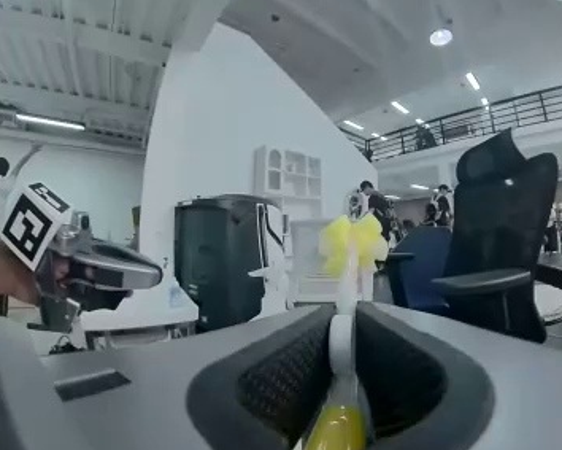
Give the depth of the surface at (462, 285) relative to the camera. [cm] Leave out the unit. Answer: 36.2
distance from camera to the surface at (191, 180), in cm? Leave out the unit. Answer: 203.2
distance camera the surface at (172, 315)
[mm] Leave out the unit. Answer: 1030
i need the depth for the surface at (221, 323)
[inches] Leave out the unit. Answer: 64.1
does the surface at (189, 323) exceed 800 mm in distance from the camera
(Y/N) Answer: Y.
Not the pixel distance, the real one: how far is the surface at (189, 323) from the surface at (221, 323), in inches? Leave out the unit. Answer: 23.0
